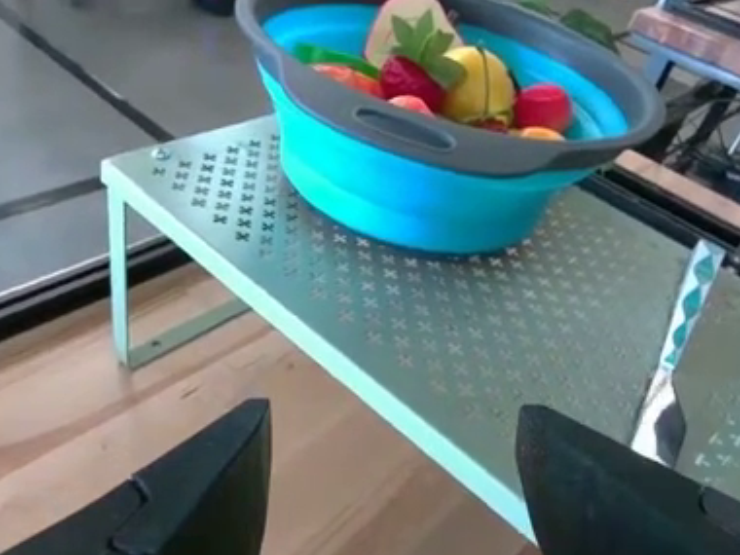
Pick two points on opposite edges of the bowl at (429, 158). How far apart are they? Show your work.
Actual span ~ 13.8 cm
Opposite edges: (260, 67), (598, 167)
Apparent span = sqrt((598 - 260)**2 + (167 - 67)**2) = 352 px
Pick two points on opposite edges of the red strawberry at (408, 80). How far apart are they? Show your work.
Actual span ~ 3.0 cm
Opposite edges: (379, 74), (442, 88)
Apparent span = sqrt((442 - 379)**2 + (88 - 74)**2) = 65 px
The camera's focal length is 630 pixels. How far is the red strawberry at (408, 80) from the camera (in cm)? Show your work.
Distance from the camera = focal length * actual span / apparent span = 630 * 3.0 / 65 = 29.1 cm
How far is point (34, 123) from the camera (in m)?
2.266
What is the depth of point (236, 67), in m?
2.957
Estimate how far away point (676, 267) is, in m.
0.337
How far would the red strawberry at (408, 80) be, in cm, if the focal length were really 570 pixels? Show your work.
Distance from the camera = focal length * actual span / apparent span = 570 * 3.0 / 65 = 26.3 cm
